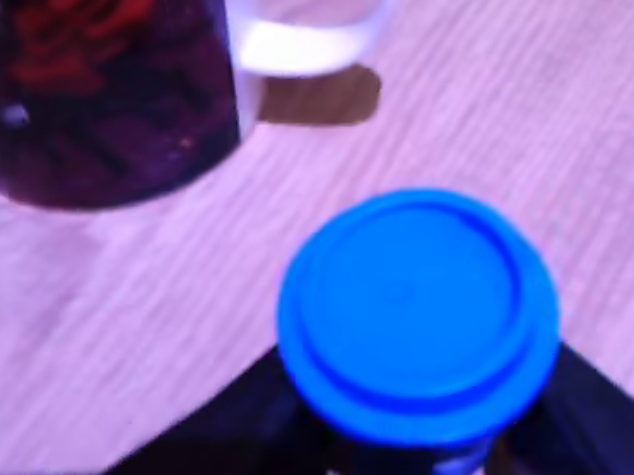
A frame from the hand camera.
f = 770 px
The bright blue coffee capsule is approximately 3.2 centimetres in width.
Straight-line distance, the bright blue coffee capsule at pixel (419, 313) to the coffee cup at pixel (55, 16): 7.9 centimetres.
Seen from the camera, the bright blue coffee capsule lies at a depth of 8.6 centimetres.
